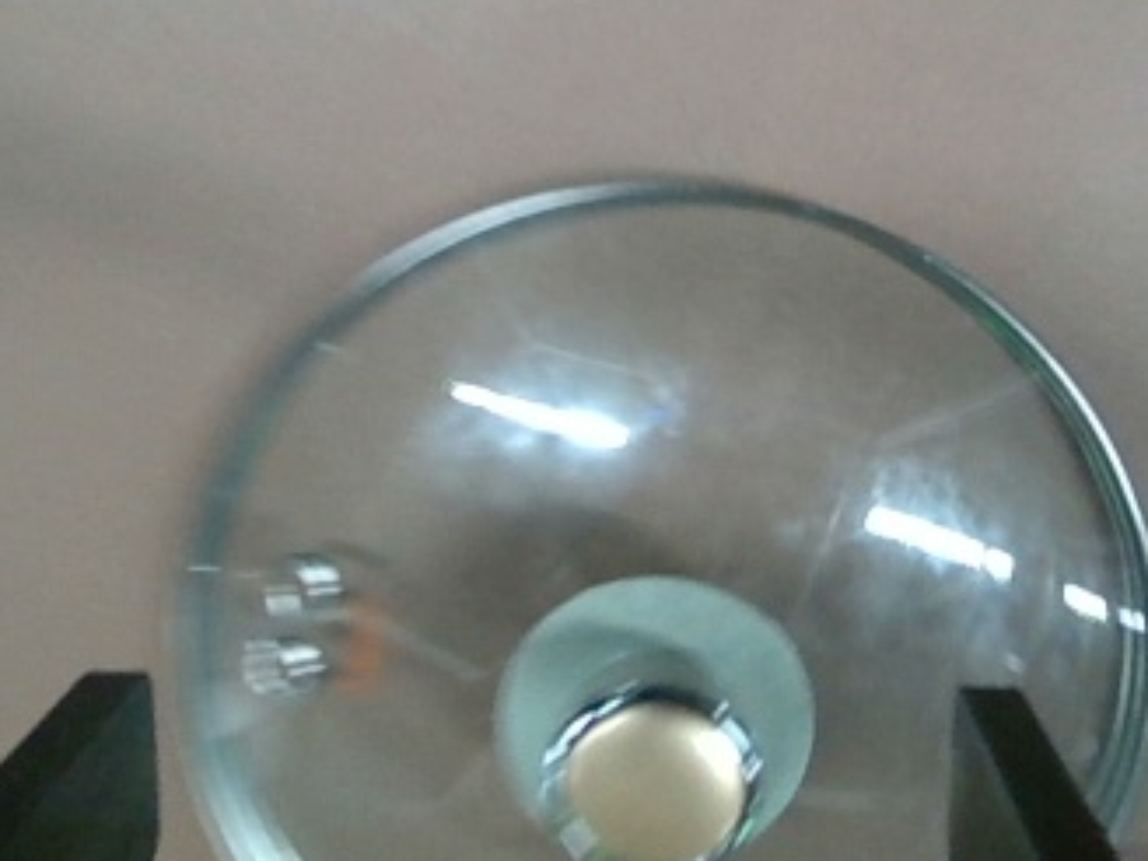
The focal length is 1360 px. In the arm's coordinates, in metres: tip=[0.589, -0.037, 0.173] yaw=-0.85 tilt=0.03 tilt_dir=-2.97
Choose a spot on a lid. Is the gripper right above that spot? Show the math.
Lid: at (565, 411)
Where the gripper would land: (611, 421)
Offset right in the picture: about -0.012 m
Offset up in the picture: about 0.004 m
Picture right, in the arm's axes = (cos(yaw), sin(yaw)) = (cos(-0.85), sin(-0.85)) = (0.660, -0.751)
Picture up, in the arm's axes = (-sin(yaw), cos(yaw)) = (0.751, 0.660)
Move = offset right * picture right + offset up * picture up = -0.012 * (0.660, -0.751) + 0.004 * (0.751, 0.660) = (-0.005, 0.012) m
Goal = tip + move = (0.589, -0.037) + (-0.005, 0.012) = (0.584, -0.025) m
Length of the move = sqrt((-0.005)^2 + 0.012^2) = 0.013 m
Lined up (within 0.02 m)? 0.013 < 0.02, so yes
